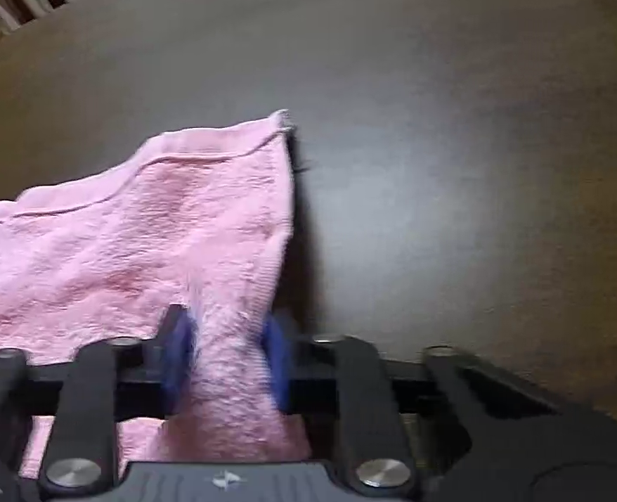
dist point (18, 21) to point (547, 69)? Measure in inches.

70.2 inches

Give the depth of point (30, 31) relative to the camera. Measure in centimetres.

50.2 centimetres

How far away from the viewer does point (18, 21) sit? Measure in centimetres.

144.6 centimetres

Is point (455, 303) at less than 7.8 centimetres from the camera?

Nope

